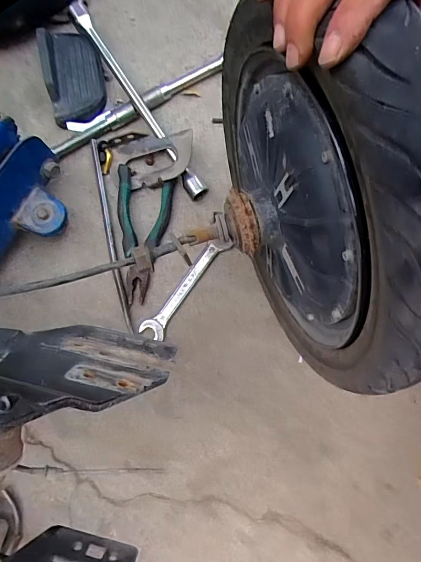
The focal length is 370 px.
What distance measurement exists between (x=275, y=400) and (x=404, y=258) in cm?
33.8

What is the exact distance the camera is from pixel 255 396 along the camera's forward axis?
1.589 feet

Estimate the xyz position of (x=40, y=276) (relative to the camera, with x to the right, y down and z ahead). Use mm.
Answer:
(-237, -7, 516)

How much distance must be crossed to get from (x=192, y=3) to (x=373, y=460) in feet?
2.254

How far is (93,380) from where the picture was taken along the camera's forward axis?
0.656ft

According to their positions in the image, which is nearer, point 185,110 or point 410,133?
point 410,133

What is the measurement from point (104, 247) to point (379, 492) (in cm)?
47.5

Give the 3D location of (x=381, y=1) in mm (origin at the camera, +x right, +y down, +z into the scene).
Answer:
(78, -128, 169)

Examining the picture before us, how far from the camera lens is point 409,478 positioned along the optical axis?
46.1 centimetres

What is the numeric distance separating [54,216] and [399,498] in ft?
1.818

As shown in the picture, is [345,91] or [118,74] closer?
[345,91]

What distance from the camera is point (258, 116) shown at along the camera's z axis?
0.299 metres

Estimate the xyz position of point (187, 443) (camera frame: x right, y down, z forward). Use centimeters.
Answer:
(-2.9, 20.6, 47.0)

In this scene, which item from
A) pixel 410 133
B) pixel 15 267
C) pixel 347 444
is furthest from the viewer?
pixel 15 267

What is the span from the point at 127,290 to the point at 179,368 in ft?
0.411

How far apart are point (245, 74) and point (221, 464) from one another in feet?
1.437

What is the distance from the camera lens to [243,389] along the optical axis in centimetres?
48.7

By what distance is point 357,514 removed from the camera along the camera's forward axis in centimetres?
44.9

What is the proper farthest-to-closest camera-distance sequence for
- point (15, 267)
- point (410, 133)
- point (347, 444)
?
point (15, 267) → point (347, 444) → point (410, 133)

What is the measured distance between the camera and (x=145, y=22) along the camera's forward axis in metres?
0.576

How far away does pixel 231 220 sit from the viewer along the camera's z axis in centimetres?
33.1

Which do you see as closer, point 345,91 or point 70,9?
point 345,91

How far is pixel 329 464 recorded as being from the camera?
460 mm
